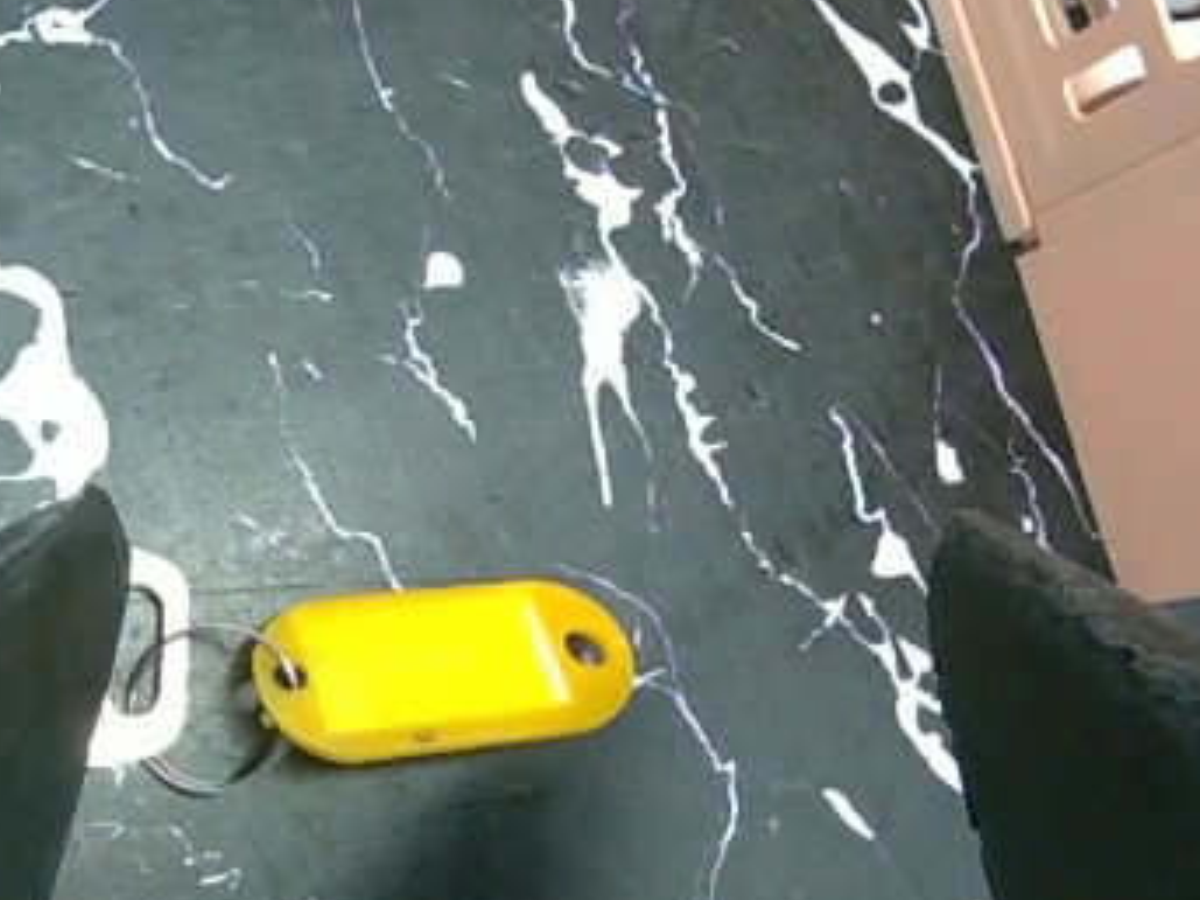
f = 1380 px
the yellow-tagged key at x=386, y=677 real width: 0.8 inches
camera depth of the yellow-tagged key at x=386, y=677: 6.2 inches
